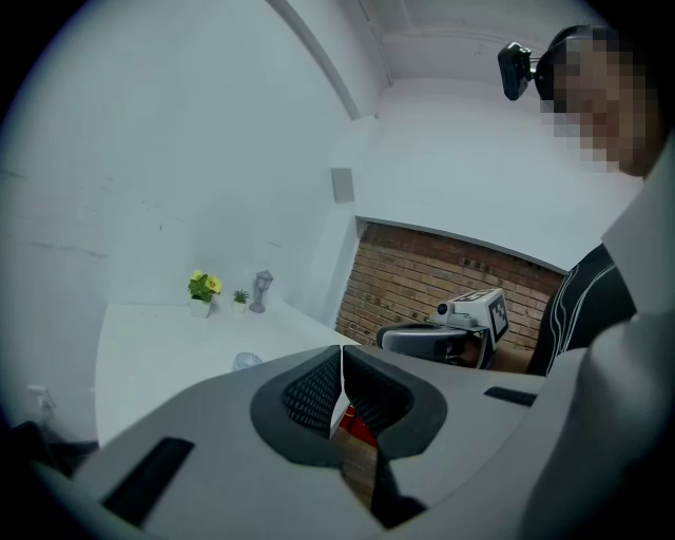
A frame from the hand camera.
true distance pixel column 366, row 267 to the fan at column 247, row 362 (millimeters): 916
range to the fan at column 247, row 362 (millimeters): 295
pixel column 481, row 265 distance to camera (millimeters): 762
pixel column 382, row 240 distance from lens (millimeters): 1063
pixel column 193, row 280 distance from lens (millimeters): 391
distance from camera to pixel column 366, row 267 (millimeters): 1093
